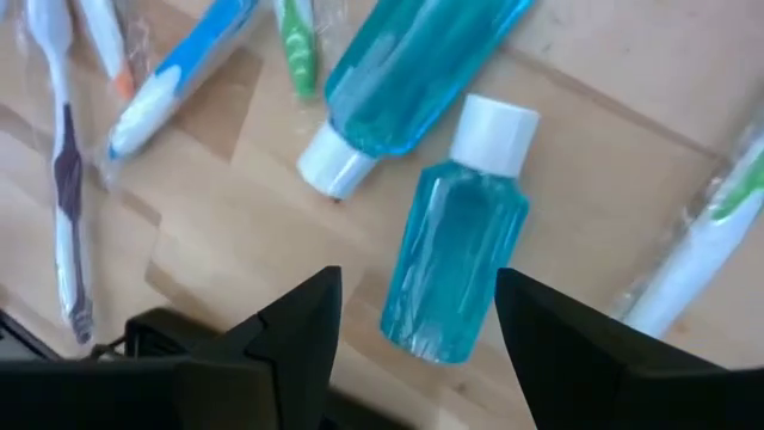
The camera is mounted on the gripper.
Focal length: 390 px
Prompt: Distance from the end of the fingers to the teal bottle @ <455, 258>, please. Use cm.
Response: around 2cm

